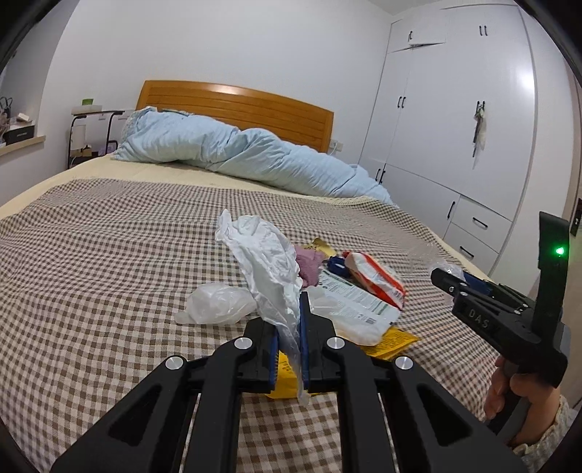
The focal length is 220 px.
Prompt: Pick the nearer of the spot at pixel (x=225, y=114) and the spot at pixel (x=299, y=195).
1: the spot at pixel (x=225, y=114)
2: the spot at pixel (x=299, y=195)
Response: 2

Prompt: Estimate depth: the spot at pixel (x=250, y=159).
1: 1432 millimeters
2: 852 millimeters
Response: 2

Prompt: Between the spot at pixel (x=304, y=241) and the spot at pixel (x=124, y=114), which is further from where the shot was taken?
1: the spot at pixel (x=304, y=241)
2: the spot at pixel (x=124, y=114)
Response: 2

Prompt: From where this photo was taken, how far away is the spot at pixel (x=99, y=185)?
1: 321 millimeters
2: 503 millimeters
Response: 2

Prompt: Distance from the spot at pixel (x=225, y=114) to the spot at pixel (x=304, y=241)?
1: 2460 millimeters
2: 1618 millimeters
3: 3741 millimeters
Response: 2

